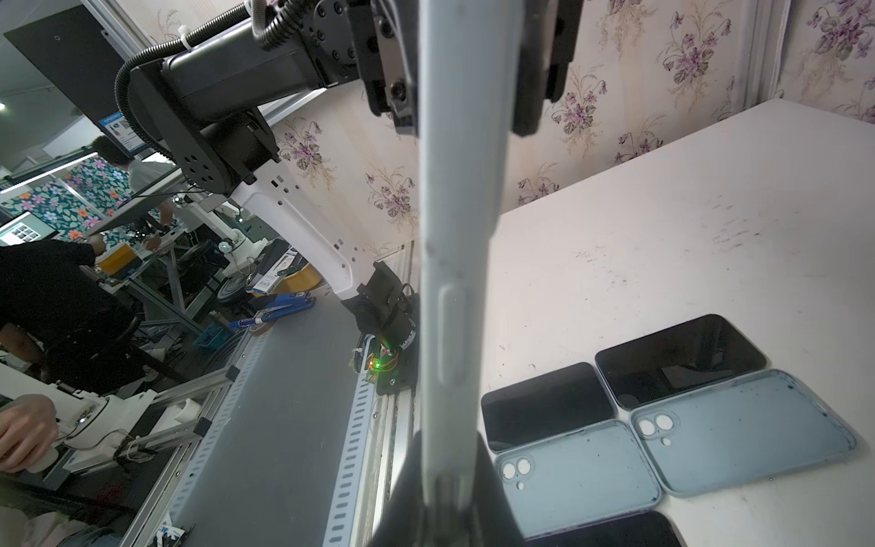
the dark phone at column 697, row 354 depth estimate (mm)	337
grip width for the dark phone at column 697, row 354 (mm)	69
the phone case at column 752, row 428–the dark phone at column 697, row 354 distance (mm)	75
